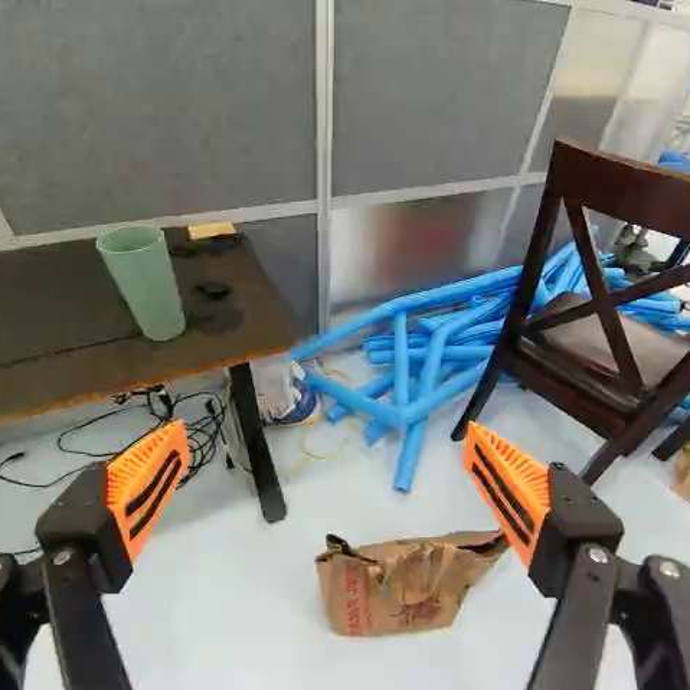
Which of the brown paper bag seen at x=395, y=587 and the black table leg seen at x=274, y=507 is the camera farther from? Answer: black table leg
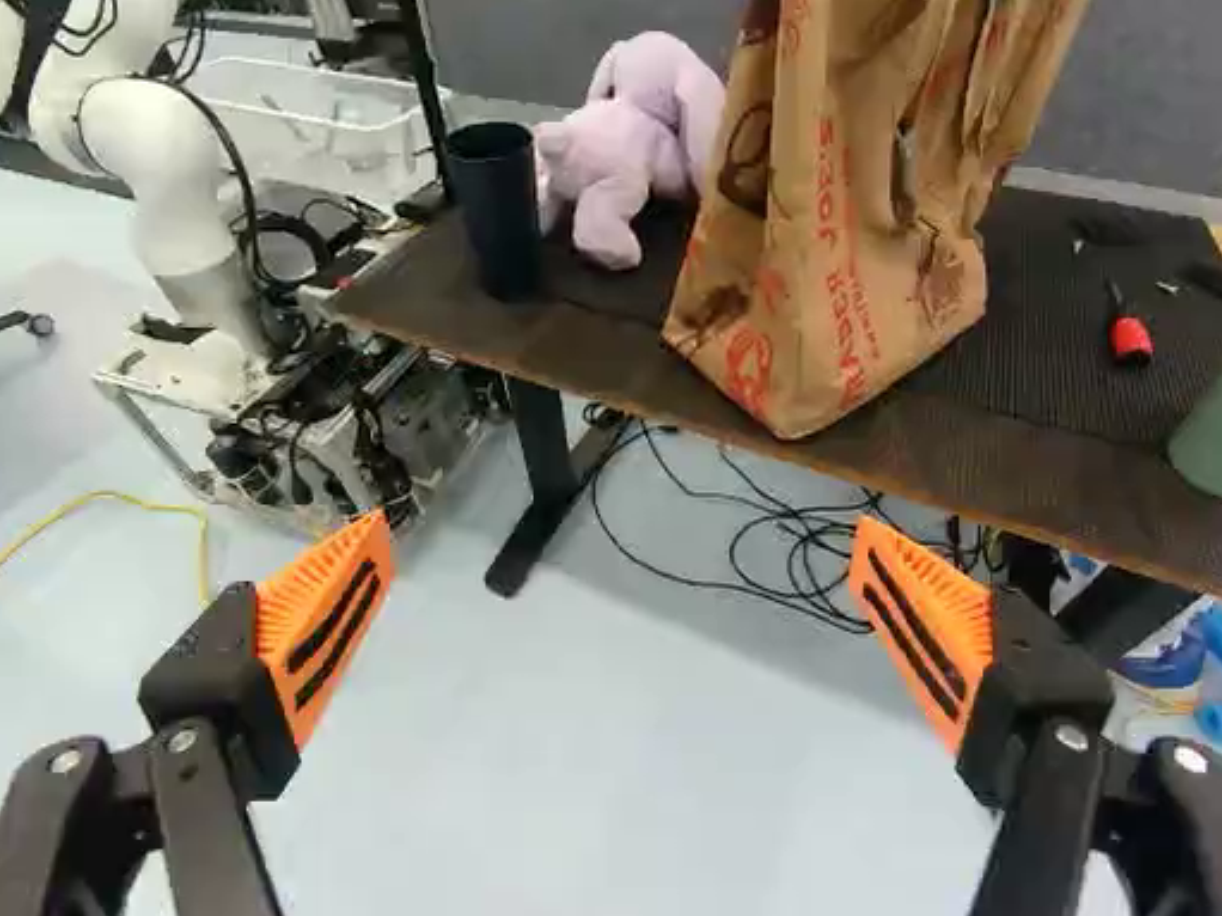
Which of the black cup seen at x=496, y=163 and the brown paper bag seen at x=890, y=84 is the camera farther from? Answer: black cup
